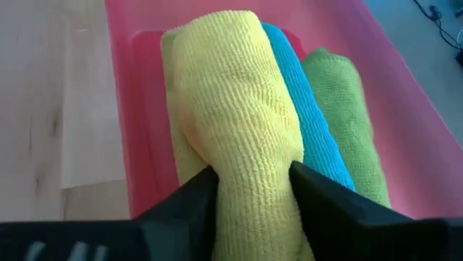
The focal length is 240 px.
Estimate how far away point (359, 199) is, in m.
0.068
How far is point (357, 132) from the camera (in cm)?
15.5
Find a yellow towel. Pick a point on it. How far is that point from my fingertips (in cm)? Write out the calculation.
Where the fingertips would meet: pixel (255, 171), depth ~ 10.9 cm
Yellow towel: pixel (230, 105), depth ~ 9.2 cm
Forward = object depth - fingertip depth = 9.2 - 10.9 = -1.7 cm
Right of the fingertips ~ -1.2 cm
Down from the fingertips ~ -2.9 cm
Total distance = sqrt(forward**2 + right**2 + down**2) = sqrt((-1.7)**2 + (-1.2)**2 + (-2.9)**2) = 3.6 cm
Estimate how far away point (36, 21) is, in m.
0.173
